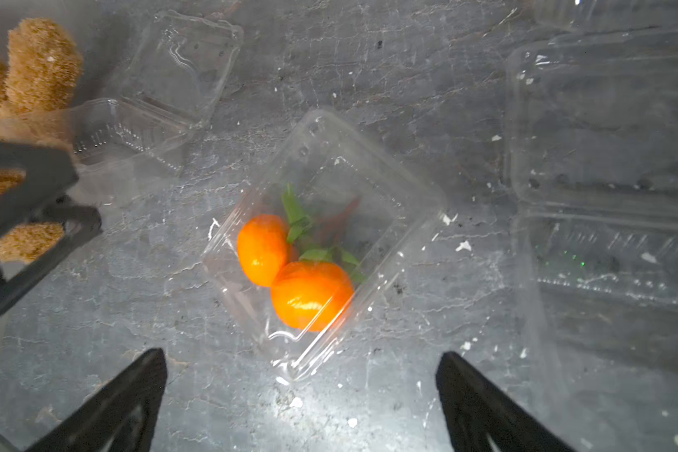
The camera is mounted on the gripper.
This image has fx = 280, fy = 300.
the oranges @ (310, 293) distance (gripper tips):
10 centimetres
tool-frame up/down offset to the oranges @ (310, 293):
5 centimetres down
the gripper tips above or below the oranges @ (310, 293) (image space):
below
